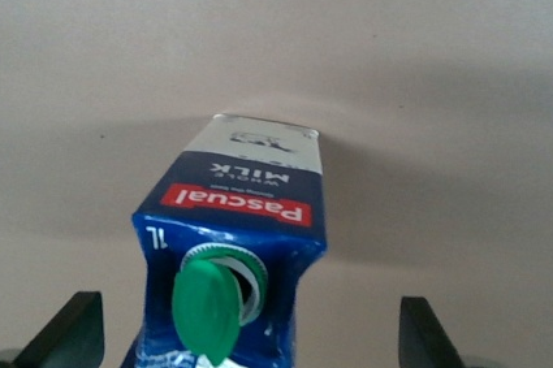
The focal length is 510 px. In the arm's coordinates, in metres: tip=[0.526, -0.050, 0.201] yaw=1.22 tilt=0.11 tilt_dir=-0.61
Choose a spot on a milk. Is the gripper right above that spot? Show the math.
Milk: pixel (234, 246)
Where the gripper would land: (254, 312)
Offset right in the picture ≈ -0.007 m
Offset up in the picture ≈ 0.021 m
Picture right, in the arm's axes = (cos(yaw), sin(yaw)) = (cos(1.22), sin(1.22)) = (0.344, 0.939)
Picture up, in the arm's axes = (-sin(yaw), cos(yaw)) = (-0.939, 0.344)
Move = offset right × picture right + offset up × picture up = -0.007 × (0.344, 0.939) + 0.021 × (-0.939, 0.344) = (-0.022, 0.001) m
Goal = tip + move = (0.526, -0.050) + (-0.022, 0.001) = (0.504, -0.049) m
Length of the move = √((-0.022)² + 0.001²) = 0.022 m
Lined up (within 0.02 m)? 0.022 ≥ 0.02, so no
